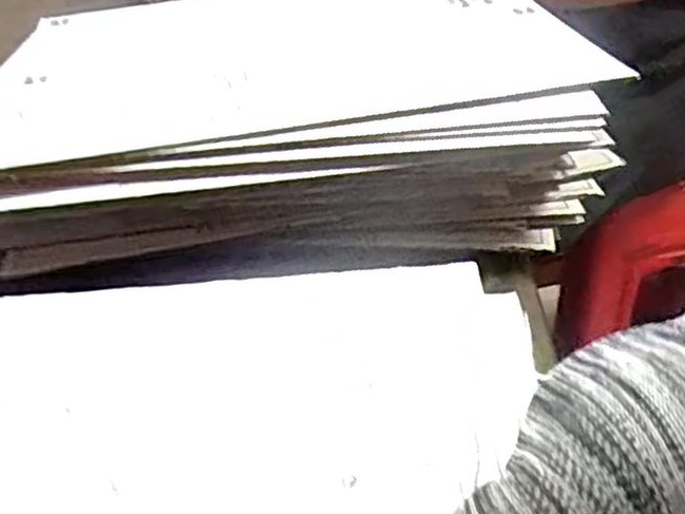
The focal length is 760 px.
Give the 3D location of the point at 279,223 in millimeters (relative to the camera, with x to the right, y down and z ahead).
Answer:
(-38, -20, 450)

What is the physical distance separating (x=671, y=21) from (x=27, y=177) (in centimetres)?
66.6

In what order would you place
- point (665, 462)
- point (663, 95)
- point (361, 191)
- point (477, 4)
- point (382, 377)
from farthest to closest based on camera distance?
1. point (663, 95)
2. point (477, 4)
3. point (361, 191)
4. point (382, 377)
5. point (665, 462)

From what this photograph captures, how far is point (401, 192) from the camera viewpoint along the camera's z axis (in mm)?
443

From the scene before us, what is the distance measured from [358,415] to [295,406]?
2.5 centimetres

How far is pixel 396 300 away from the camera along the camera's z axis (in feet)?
1.080

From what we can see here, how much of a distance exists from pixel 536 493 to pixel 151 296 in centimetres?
21.8

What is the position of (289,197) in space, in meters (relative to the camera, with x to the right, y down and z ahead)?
(-0.031, -0.035, 0.442)

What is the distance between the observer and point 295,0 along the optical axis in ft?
2.087

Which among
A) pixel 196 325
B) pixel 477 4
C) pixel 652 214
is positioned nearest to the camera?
pixel 196 325

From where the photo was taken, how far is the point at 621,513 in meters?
0.167

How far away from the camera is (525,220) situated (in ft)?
1.495

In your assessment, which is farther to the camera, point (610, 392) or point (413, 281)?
point (413, 281)

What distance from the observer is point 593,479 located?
169 mm

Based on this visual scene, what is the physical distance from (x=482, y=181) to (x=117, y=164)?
0.204m

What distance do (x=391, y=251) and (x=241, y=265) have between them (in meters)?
0.091

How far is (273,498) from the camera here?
26.0cm

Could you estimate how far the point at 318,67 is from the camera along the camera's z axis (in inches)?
24.19

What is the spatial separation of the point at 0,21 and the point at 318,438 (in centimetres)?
108.3

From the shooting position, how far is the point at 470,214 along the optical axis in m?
0.455

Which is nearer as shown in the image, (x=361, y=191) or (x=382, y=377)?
(x=382, y=377)

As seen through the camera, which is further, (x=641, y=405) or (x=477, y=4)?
(x=477, y=4)

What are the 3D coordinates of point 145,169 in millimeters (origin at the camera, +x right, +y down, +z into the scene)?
(-107, -48, 410)
